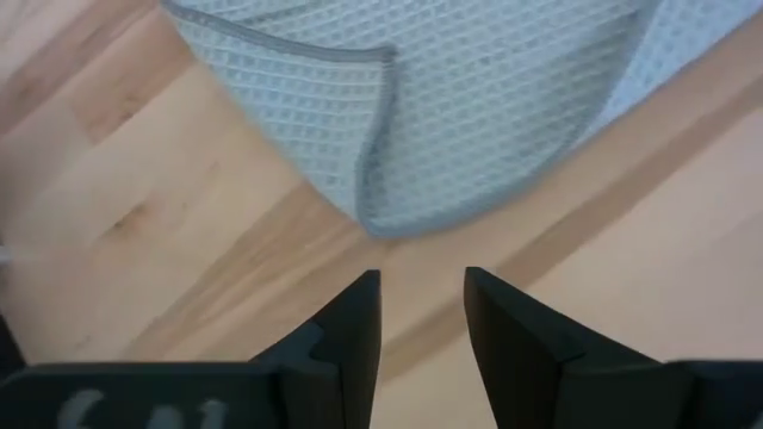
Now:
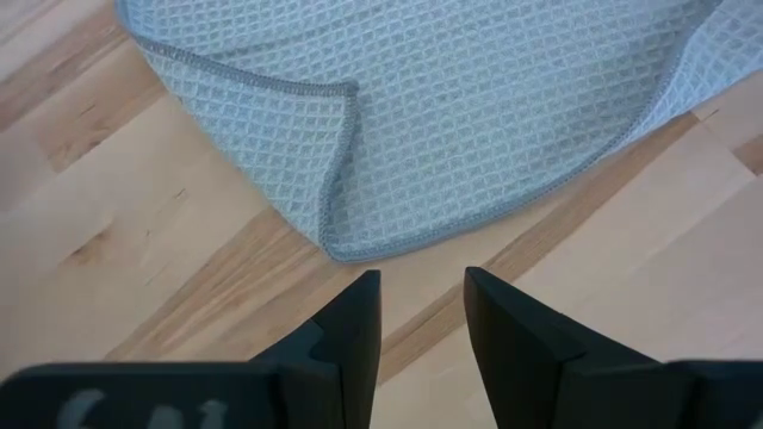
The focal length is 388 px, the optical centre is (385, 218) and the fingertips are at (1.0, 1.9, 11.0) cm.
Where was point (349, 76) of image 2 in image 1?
[386, 40]
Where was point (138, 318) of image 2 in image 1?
[177, 292]
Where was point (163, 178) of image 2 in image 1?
[197, 151]
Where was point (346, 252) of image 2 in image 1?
[385, 226]
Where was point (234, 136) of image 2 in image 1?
[267, 107]
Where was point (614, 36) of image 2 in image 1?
out of view
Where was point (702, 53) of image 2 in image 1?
out of view
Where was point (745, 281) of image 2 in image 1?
out of view
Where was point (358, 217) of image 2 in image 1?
[396, 190]
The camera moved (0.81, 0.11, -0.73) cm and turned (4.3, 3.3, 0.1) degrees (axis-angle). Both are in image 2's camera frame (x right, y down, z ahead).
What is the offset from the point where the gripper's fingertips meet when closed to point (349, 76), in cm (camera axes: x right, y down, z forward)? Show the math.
In image 1: (386, 40)
Lens distortion: small
Corrected for the turn = (386, 40) rotated by (-4.3, -3.3, -0.1) degrees = (364, 74)
Disparity in x = 364 - 349 = 15 px
Pixels from centre = 364 - 385 = -21 px
Depth = (focal length · move right - pixels from centre · move ahead) / disparity = (388 · 0.81 - (-21) · (-0.73)) / 15 = (314.28 - 15.33) / 15 = 298.95 / 15 = 19.9 cm
Right of the camera = (x - centre x) · depth / focal length = (349 - 385) · 19.9 / 388 = -1.8 cm
Down from the camera = (y - centre y) · depth / focal length = (76 - 218) · 19.9 / 388 = -7.3 cm
Offset = (right, down, depth) - fingertips = (-1.8, -7.3, 19.9) - (1.0, 1.9, 11.0) = (-2.8, -9.2, 8.9) cm
Between the fingers? no
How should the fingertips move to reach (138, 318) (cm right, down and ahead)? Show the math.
In image 1: (177, 292)
Lens distortion: small
Corrected for the turn = (177, 292) rotated by (-4.3, -3.3, -0.1) degrees = (143, 326)
Disparity in y = 326 - 318 = 8 px, too small to triangulate
Depth ≈ 19.9 cm
Right of the camera = (x - centre x) · depth / focal length = (138 - 385) · 19.9 / 388 = -12.7 cm
Down from the camera = (y - centre y) · depth / focal length = (318 - 218) · 19.9 / 388 = 5.1 cm
Offset = (right, down, depth) - fingertips = (-12.7, 5.1, 19.9) - (1.0, 1.9, 11.0) = (-13.7, 3.2, 8.9) cm
Between the fingers? no
